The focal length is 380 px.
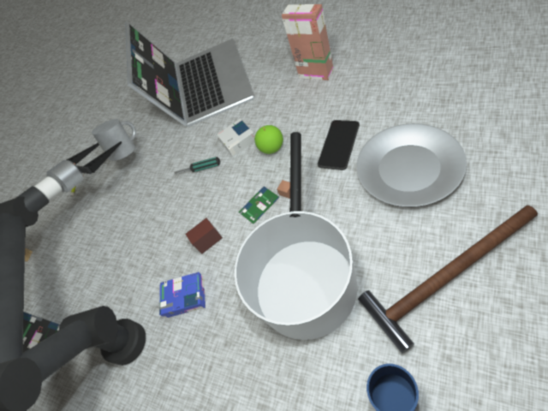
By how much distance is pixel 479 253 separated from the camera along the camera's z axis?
63.6 centimetres

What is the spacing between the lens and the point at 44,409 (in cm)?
73.5

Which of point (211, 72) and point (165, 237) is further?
point (211, 72)

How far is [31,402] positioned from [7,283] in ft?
0.685

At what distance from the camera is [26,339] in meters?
0.738

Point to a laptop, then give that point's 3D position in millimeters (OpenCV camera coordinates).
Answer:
[187,79], at (-266, -390, 1159)

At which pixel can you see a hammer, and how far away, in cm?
[439, 280], 63.0 cm

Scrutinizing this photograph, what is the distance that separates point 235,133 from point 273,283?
410 millimetres

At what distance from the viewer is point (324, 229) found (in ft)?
2.263

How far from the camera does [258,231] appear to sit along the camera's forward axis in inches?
26.92

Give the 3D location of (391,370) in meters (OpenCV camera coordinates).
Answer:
(0.177, 0.248, 0.564)

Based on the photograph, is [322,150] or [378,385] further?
[322,150]

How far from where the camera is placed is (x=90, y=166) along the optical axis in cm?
84.3

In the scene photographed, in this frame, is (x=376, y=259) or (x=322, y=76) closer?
(x=376, y=259)

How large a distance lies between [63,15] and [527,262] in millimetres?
2009

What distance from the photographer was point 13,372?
0.464 metres

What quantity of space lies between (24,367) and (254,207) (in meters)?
0.501

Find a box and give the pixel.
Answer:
[308,40]

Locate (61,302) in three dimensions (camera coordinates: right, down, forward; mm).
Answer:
(-488, 223, 861)

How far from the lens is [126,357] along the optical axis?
71.0cm

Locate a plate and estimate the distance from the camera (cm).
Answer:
(411,164), 78.6 cm
